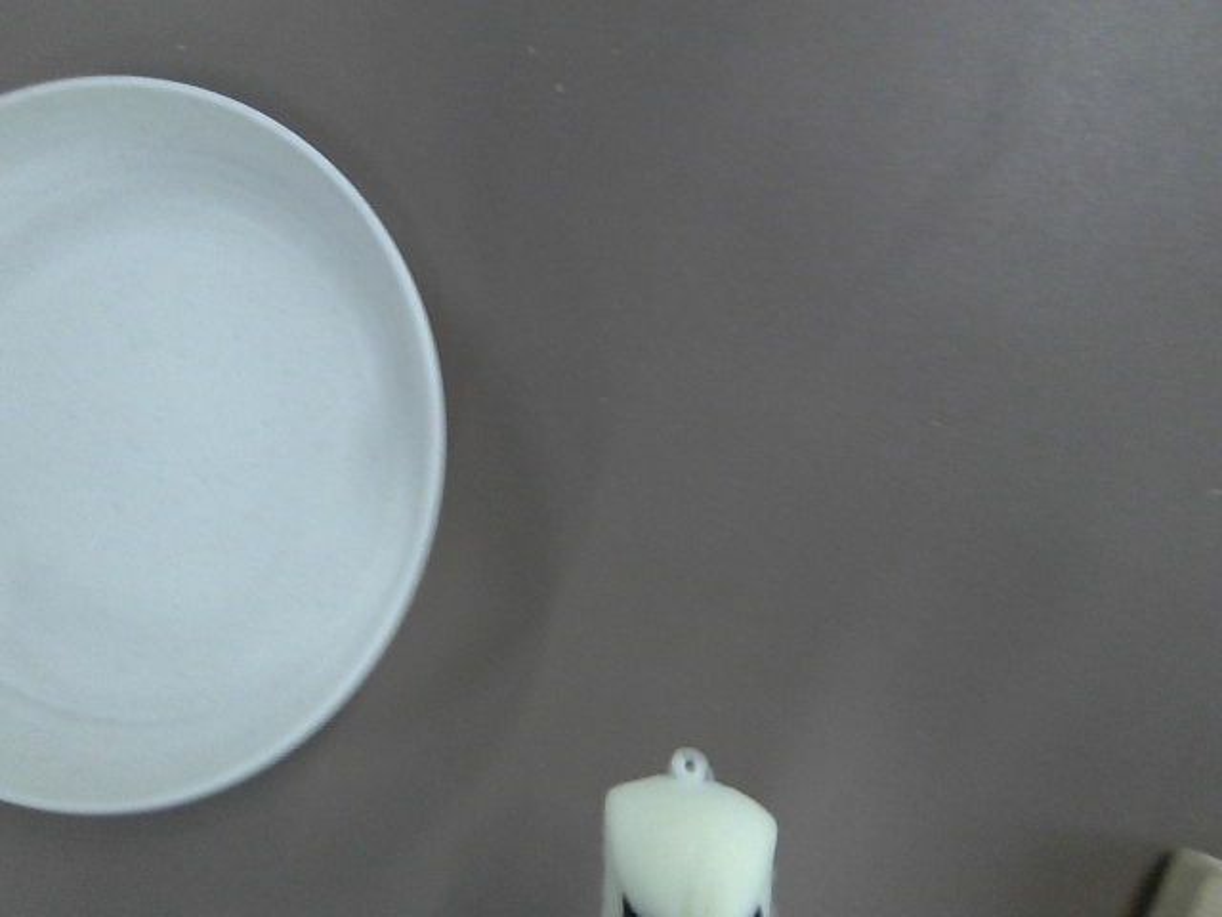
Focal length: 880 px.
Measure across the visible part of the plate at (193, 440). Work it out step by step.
True size ~ 18.8 cm
Opposite edges: (223, 98), (223, 789)
Size in the image = 789 - 98 = 691 px
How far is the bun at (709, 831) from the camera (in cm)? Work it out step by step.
True size ~ 2.9 cm
Opposite edges: (604, 831), (778, 831)
Size in the image = 778 - 604 = 174 px
Distance from the camera = focal length * true size / size in the image = 880 * 2.9 / 174 = 14.7 cm
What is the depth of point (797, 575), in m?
0.251
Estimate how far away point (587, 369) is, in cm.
25.9
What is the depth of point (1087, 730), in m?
0.239
